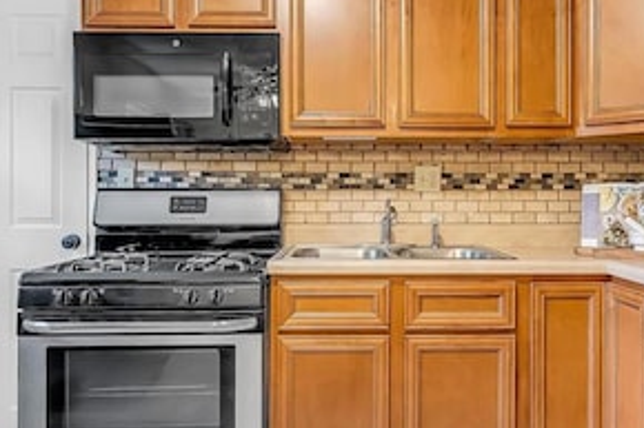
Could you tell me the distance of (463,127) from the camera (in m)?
2.60

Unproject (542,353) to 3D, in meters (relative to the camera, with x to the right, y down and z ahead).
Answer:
(0.76, 0.48, 2.31)

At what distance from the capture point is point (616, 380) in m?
2.21

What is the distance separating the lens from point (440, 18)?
258 centimetres

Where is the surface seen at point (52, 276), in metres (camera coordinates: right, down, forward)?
(-0.86, 0.20, 2.23)

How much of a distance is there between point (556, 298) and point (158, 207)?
1633 mm

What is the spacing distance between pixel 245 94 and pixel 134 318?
36.4 inches

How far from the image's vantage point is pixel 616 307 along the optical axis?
2213 mm

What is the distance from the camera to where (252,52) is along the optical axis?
102 inches

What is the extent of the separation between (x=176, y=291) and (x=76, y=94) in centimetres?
89

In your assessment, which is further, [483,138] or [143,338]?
[483,138]

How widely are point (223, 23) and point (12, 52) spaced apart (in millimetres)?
1072

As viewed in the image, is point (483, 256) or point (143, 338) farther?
point (483, 256)

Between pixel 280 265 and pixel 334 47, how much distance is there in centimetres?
87

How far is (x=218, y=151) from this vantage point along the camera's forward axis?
9.77 feet

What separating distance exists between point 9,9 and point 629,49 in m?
2.56

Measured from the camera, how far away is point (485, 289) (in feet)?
7.56

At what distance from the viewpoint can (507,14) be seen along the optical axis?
2580 millimetres

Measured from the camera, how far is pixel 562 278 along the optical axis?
2301 millimetres

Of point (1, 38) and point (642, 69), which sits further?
point (1, 38)

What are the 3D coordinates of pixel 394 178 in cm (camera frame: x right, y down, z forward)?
(32, -15, 295)
